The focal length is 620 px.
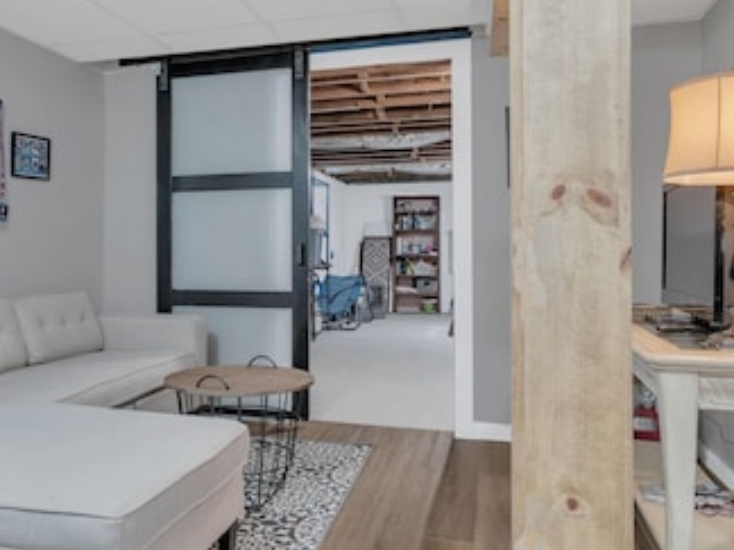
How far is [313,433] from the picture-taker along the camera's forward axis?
12.0 ft

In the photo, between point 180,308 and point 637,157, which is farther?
point 180,308

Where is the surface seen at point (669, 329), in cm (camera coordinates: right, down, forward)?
(99, 18, 221)

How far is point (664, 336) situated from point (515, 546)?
117 cm

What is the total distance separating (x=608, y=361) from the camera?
3.74 feet

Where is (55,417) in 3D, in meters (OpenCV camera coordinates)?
(-1.05, 0.48, 2.01)

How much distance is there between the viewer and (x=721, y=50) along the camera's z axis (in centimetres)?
317

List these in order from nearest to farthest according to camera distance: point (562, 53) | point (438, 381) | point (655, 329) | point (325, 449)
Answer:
point (562, 53) → point (655, 329) → point (325, 449) → point (438, 381)

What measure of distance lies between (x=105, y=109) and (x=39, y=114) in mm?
654

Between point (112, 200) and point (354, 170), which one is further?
point (354, 170)

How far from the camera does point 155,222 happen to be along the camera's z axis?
13.4ft

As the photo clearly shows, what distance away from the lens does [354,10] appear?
320 centimetres

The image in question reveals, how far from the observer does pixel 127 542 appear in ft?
4.68

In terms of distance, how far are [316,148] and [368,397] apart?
4.11 meters

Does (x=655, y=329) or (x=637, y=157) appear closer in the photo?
(x=655, y=329)

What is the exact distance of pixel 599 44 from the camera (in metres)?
1.12

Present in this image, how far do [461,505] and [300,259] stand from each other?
1.79 metres

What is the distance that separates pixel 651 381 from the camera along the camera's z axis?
2072 mm

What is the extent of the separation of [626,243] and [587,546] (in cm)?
54

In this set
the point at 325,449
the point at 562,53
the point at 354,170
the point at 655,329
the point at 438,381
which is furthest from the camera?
the point at 354,170

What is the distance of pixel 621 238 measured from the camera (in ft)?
3.76

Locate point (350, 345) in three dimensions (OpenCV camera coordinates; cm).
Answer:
(-24, 79, 716)

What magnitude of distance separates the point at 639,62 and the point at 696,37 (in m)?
0.30
